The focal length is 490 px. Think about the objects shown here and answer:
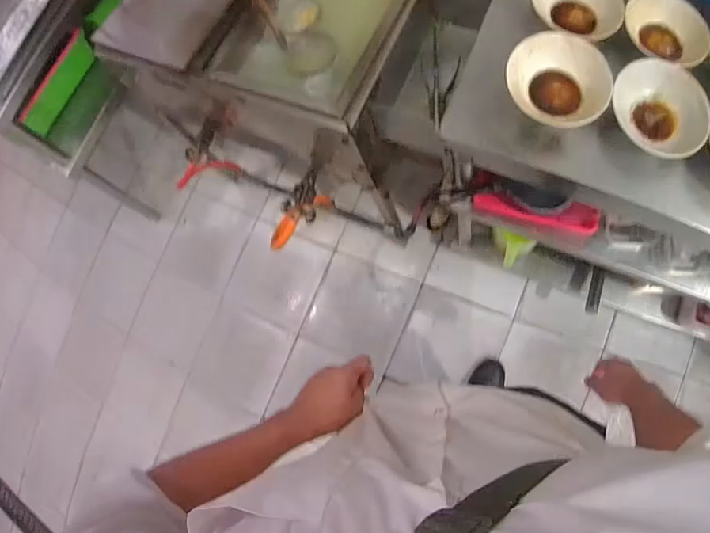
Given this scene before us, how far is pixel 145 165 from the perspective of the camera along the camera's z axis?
5.561ft

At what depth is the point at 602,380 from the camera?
65.9 cm

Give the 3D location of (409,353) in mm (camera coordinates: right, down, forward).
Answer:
(160, 263, 1442)

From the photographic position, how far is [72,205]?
1717mm

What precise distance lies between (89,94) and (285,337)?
98.0 cm

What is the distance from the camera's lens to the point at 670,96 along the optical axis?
57.7cm

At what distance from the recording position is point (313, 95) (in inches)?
32.62

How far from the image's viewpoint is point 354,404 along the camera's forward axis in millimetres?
581

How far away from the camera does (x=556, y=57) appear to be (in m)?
0.63

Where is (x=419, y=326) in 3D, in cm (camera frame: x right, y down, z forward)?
(19.2, 18.2, 145.1)

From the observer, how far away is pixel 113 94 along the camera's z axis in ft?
4.00

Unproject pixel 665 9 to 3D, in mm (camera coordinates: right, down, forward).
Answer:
(491, -388, 573)

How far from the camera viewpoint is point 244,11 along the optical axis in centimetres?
83.6

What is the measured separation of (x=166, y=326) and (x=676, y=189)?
1514 mm
